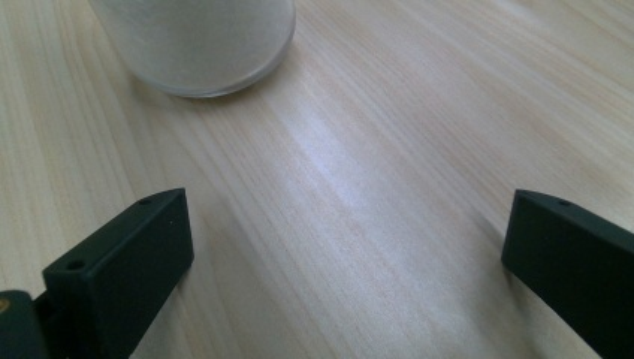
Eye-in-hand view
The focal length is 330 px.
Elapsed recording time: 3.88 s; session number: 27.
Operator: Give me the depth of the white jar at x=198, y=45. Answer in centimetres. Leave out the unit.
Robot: 14.3
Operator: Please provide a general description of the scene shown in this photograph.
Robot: The photograph shows a pale, finely grained surface with a soft patch of reflected light near the middle. The rounded lower part of a greyish-white container is visible towards the upper left, and dark parts of a gripper enter from the lower left and lower right.
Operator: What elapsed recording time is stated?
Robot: The stated elapsed recording time is 3.88 s.
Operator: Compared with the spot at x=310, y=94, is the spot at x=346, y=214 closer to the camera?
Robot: Yes
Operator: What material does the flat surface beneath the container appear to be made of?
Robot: Wood or wood-effect laminate
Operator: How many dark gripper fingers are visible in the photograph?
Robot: Two
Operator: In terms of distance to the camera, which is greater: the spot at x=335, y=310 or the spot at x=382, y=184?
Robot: spot at x=382, y=184
